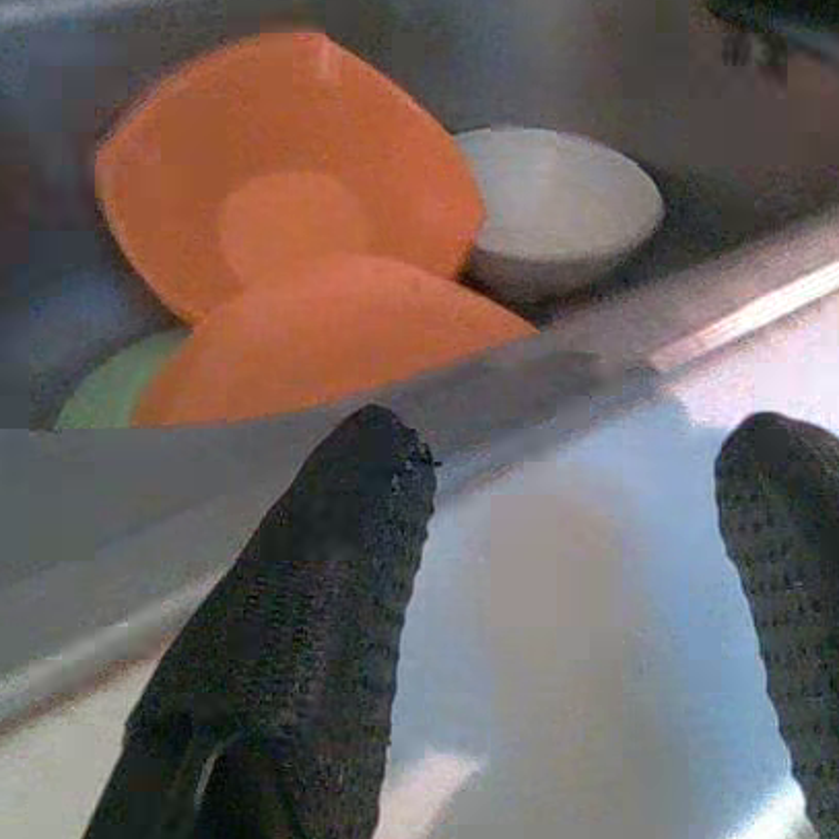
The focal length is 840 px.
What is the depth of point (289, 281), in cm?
41.7
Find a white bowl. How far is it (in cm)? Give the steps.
Location: (559, 205)
Endpoints: (485, 219), (664, 204)
Size in pixels = sqrt((664 - 485)**2 + (219 - 204)**2) = 180 px
Physical size ~ 11.4 cm
Distance = focal length * physical size / size in pixels = 840 * 11.4 / 180 = 53.2 cm
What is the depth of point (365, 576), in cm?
7.2
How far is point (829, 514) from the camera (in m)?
0.074
